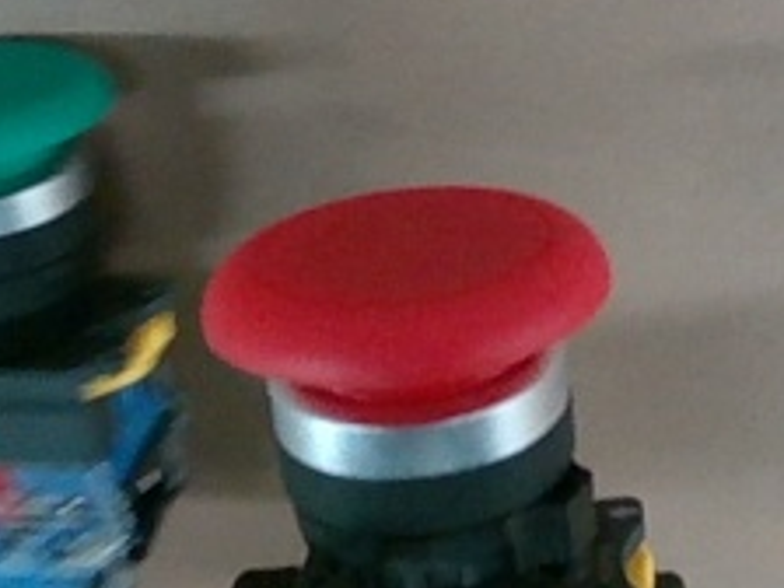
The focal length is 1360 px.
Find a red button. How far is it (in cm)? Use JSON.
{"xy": [393, 302], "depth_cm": 12.7}
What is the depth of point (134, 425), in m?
0.207
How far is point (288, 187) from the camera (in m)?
0.211
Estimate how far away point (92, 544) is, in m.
0.202
